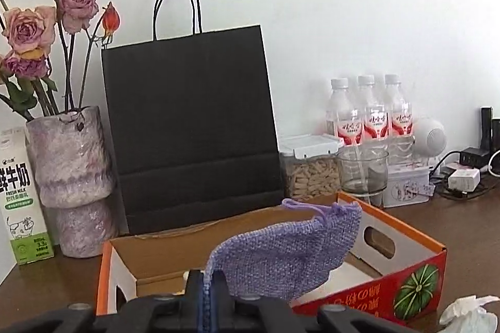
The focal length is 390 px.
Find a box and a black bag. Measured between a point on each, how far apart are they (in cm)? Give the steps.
Box: pixel (411, 282), depth ≈ 31.0 cm
Black bag: pixel (194, 127), depth ≈ 58.6 cm
Offset across the image ≈ 27.1 cm
Depth offset = 58.6 - 31.0 = 27.6 cm
Distance = √(offset across the image² + depth offset²) = √(27.1² + 27.6²) = 38.7 cm
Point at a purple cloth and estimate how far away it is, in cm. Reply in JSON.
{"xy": [282, 256], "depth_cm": 15.9}
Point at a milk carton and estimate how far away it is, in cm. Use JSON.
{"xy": [19, 200], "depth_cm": 59.6}
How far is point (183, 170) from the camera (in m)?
0.598
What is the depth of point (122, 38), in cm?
64.5
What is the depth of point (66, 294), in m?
0.499
